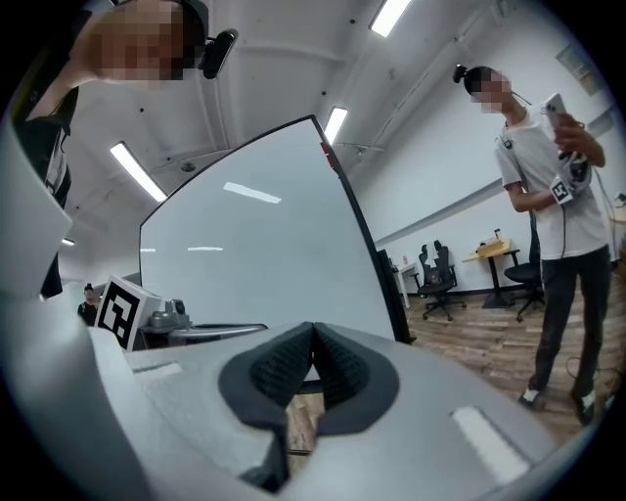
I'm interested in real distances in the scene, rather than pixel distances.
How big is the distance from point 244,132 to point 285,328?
8.968 feet

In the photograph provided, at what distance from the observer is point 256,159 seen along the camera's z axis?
1.557 feet

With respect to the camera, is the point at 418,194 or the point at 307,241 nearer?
the point at 307,241

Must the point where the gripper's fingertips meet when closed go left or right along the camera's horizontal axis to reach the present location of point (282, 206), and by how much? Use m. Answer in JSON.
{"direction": "left", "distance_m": 0.089}

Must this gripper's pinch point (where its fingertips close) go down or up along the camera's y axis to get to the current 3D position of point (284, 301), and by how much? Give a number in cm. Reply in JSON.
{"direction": "down", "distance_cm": 9.4}

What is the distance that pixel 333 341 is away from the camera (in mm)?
82

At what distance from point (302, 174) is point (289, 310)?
0.41 meters

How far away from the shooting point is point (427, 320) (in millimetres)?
1744

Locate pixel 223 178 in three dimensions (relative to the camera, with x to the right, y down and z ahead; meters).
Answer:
(-0.354, -0.275, 0.493)

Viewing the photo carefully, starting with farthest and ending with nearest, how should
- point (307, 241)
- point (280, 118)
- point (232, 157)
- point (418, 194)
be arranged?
point (418, 194), point (280, 118), point (232, 157), point (307, 241)

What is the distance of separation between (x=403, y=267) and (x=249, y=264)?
3.05m

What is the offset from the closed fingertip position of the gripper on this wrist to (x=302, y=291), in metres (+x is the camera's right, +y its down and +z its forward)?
(-0.024, 0.061, 0.284)

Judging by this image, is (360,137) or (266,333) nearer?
(266,333)

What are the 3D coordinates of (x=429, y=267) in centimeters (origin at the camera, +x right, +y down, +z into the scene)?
(194.6, 31.3, 210.8)

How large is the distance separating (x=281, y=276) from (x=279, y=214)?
18.1 cm

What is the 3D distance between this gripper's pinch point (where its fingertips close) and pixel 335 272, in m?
0.28

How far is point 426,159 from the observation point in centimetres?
180.7

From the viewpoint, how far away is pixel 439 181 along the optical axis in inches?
68.80

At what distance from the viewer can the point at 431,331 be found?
147.0 centimetres

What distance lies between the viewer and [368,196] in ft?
10.94

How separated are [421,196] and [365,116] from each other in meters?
1.61

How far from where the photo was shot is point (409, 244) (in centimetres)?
263.4

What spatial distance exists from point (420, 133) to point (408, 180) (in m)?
0.84

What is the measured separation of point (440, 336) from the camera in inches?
50.47

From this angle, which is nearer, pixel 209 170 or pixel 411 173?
pixel 209 170

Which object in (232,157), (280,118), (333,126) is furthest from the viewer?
(280,118)

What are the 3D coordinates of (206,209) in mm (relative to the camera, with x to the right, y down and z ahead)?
(-413, -151, 488)
